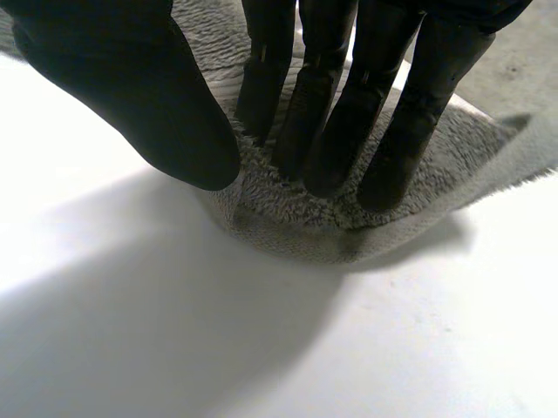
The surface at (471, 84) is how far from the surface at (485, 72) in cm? approx 2.8 cm
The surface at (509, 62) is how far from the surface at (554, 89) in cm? approx 8.0 cm
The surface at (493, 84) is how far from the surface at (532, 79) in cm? approx 5.4 cm
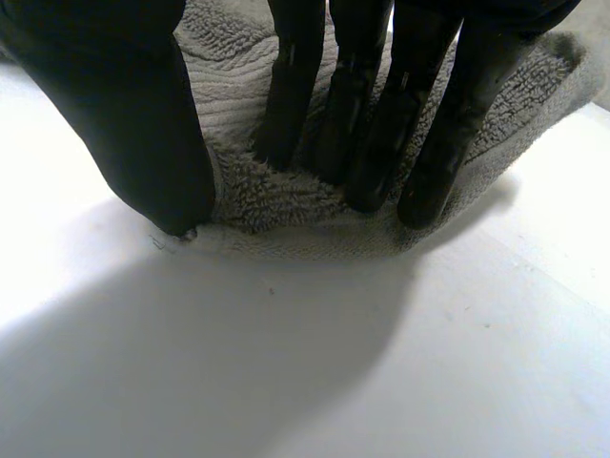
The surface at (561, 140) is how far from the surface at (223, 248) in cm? approx 41.3 cm
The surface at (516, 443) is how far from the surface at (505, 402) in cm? approx 2.0 cm
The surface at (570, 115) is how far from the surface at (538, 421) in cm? approx 42.3 cm
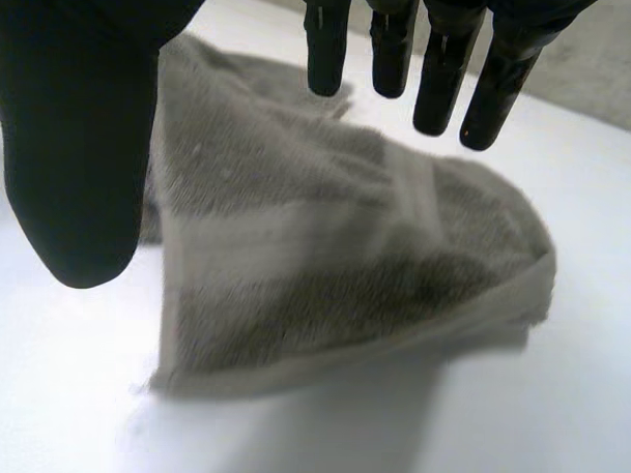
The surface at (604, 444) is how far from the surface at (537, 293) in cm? approx 12.1 cm
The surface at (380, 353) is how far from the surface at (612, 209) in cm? approx 35.0 cm
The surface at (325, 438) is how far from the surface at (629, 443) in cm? approx 20.4 cm
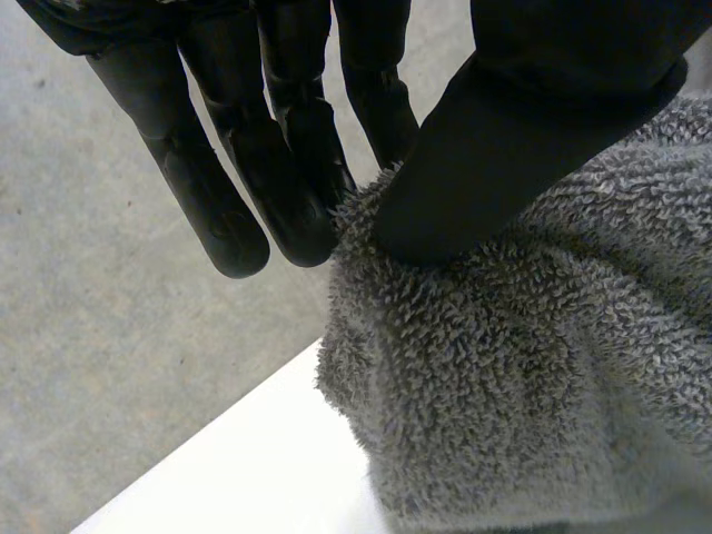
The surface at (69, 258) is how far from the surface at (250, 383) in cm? approx 29.9 cm
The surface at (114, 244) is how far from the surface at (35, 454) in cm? approx 29.1 cm
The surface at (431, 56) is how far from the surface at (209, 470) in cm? approx 71.0 cm
